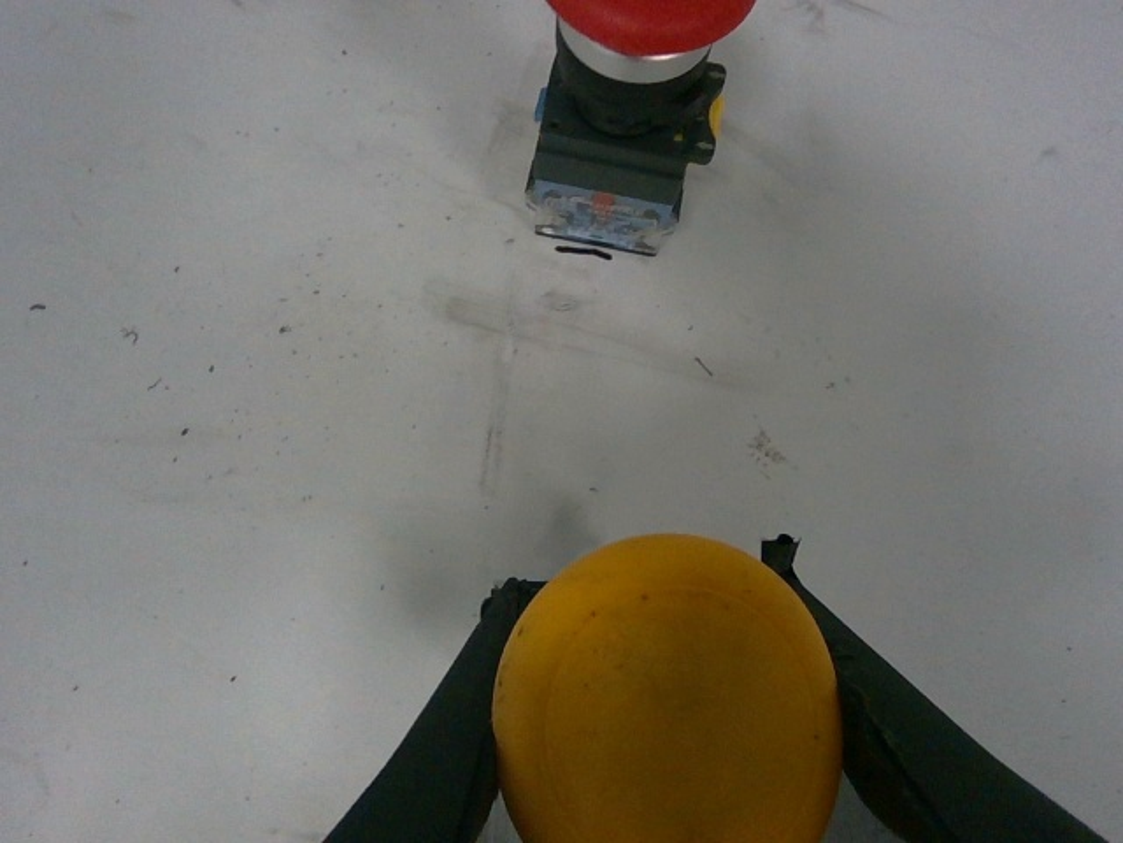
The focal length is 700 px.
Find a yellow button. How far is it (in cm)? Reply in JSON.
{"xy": [664, 710], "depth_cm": 7.0}
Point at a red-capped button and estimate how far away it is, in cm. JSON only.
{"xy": [634, 27], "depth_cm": 11.4}
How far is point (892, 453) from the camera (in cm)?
17.0
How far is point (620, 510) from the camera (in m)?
0.16
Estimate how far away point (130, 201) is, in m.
0.18
